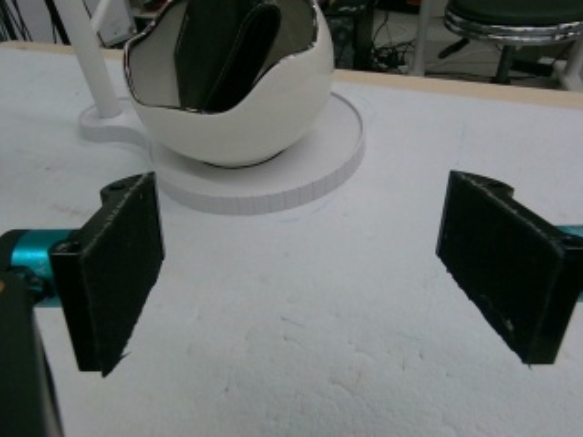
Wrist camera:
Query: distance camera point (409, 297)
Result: approx. 19.6 centimeters
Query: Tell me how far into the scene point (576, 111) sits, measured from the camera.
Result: approx. 32.6 centimeters
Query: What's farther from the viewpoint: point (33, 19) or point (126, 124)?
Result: point (33, 19)
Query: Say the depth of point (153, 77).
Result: approx. 26.6 centimeters
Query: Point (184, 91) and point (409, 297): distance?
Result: approx. 18.4 centimeters
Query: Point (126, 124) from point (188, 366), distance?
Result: approx. 23.0 centimeters
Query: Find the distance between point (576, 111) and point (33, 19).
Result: approx. 153.3 centimeters
